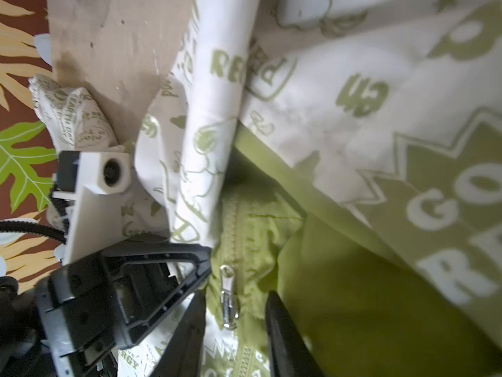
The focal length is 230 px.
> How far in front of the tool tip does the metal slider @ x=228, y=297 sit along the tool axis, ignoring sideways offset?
~24 millimeters
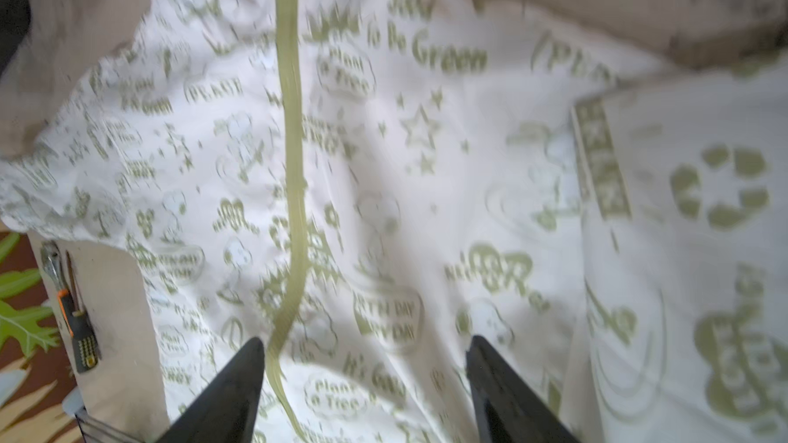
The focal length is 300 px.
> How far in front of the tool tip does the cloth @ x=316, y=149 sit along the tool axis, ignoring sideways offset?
~148 millimeters
